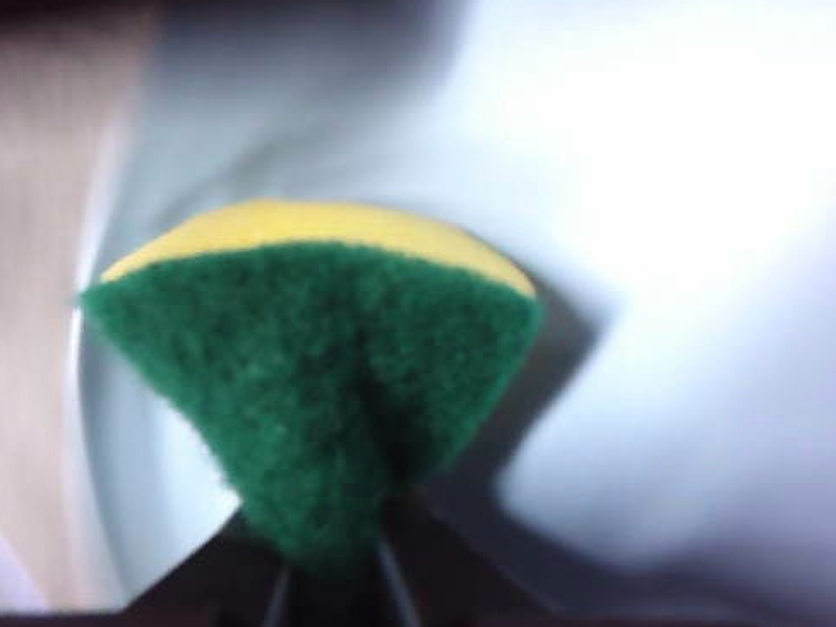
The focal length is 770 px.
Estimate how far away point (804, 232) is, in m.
0.105
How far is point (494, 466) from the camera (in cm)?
13.9
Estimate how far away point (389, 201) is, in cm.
14.4
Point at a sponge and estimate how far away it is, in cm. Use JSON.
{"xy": [336, 343], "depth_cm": 9.3}
